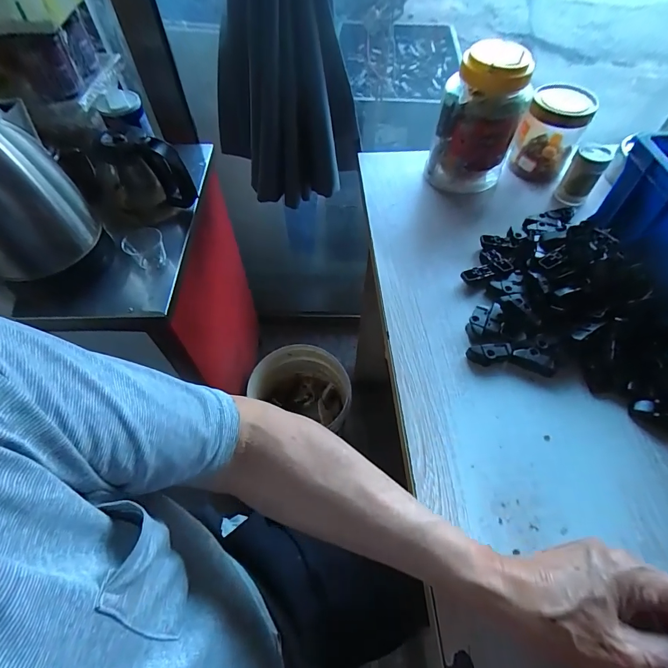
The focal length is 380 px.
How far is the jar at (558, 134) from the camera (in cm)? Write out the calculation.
Opposite edges: (573, 85), (526, 182)
True size ≈ 16.3 cm
Apparent size = √((573 - 526)² + (182 - 85)²) = 108 px
Distance from the camera = focal length · true size / apparent size = 380 · 16.3 / 108 = 57.4 cm
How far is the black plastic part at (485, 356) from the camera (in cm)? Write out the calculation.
Opposite edges: (466, 356), (511, 351)
True size ≈ 5.0 cm
Apparent size = √((511 - 466)² + (356 - 351)²) = 45 px
Distance from the camera = focal length · true size / apparent size = 380 · 5.0 / 45 = 42.2 cm
